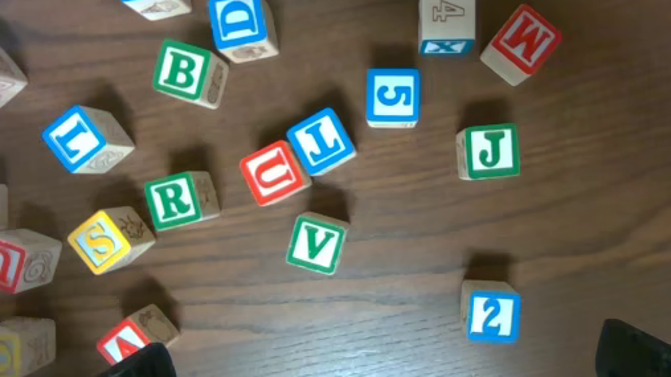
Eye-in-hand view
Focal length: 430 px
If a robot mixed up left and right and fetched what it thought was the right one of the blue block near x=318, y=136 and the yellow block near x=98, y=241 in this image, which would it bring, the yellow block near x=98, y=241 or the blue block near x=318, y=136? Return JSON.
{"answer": "the yellow block"}

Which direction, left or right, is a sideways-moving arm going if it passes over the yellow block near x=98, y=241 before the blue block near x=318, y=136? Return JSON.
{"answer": "right"}

